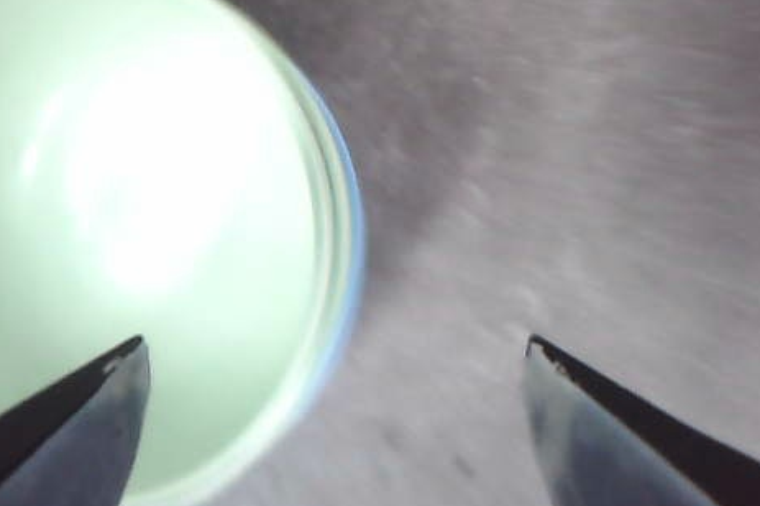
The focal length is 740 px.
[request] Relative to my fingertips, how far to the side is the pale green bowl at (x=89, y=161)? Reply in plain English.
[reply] 8.1 centimeters left or so.
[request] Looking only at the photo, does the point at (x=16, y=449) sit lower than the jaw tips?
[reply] Yes.
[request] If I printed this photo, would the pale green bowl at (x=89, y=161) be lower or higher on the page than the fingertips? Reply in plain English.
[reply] In the photo, the pale green bowl at (x=89, y=161) appears higher than the fingertips.
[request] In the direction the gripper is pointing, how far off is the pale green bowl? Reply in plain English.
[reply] The pale green bowl: 11.7 centimeters.
